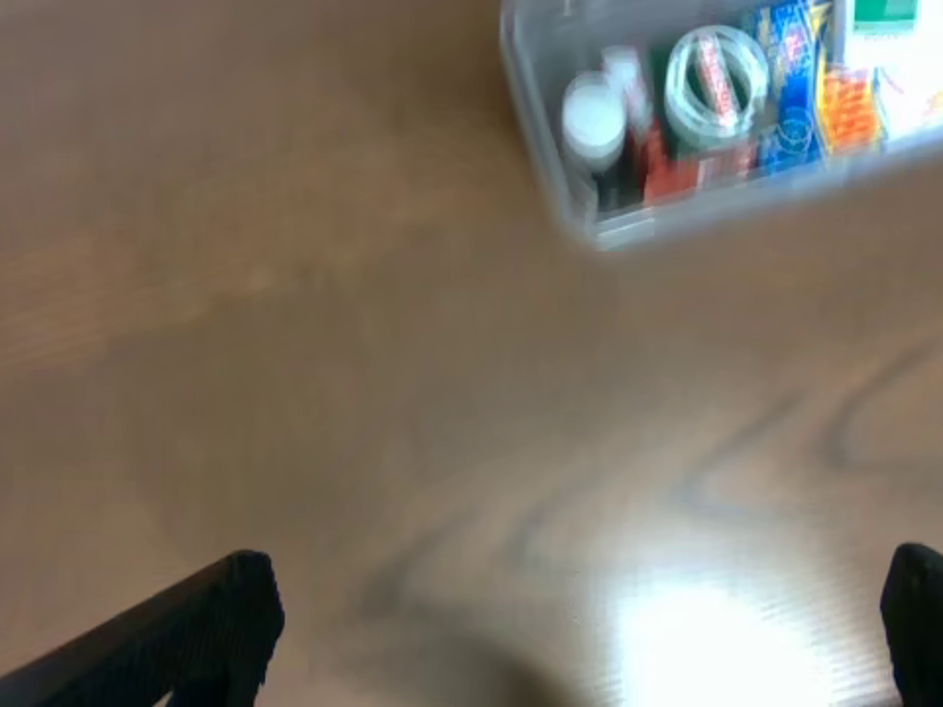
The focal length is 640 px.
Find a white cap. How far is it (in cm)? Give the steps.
Position in the image: (592, 118)
Endpoints: (594, 73), (594, 169)
Size in the image = 169 - 73 = 96 px
Physical size: about 4.5 cm
Distance from the camera = focal length * physical size / size in the image = 640 * 4.5 / 96 = 30.0 cm
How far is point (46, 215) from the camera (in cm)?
43.6
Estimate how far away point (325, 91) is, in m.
0.428
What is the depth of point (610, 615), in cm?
40.3
